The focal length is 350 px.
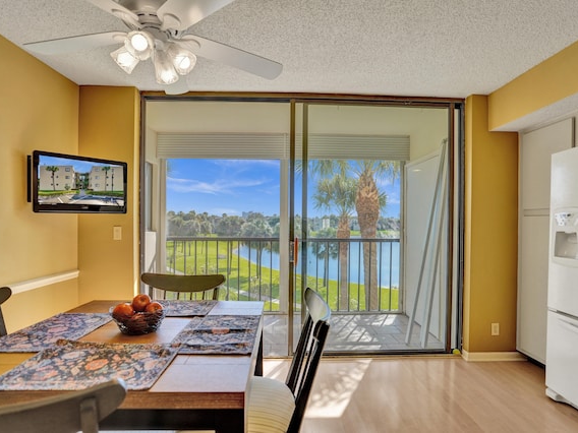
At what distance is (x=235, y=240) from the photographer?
172 inches

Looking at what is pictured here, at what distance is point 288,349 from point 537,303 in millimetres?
2067

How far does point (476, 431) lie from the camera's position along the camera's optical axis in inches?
80.3

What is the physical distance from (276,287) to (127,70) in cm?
318

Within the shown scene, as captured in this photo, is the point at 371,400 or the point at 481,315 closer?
the point at 371,400

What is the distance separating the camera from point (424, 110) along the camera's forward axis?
133 inches

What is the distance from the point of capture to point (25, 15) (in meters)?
1.90

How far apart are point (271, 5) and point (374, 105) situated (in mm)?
1595

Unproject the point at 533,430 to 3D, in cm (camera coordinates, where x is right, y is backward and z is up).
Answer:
(142, -206, -124)

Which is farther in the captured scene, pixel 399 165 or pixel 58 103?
pixel 399 165

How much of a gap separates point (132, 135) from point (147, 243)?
49.3 inches

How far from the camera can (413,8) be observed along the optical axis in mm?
1810

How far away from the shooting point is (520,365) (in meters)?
2.97

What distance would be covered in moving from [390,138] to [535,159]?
1.20m

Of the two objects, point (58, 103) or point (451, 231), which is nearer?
point (58, 103)

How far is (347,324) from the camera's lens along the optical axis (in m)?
3.58

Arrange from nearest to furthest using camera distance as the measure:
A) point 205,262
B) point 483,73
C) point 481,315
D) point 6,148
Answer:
1. point 6,148
2. point 483,73
3. point 481,315
4. point 205,262

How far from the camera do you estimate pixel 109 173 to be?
2.76 m

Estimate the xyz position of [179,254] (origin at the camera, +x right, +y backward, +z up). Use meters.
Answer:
(-1.34, -4.35, -0.47)

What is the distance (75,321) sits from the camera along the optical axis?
5.34ft

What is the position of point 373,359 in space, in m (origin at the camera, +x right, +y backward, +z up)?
(0.74, -3.07, -1.24)

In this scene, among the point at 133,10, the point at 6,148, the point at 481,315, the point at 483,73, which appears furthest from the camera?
the point at 481,315

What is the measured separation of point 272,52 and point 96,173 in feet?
5.20
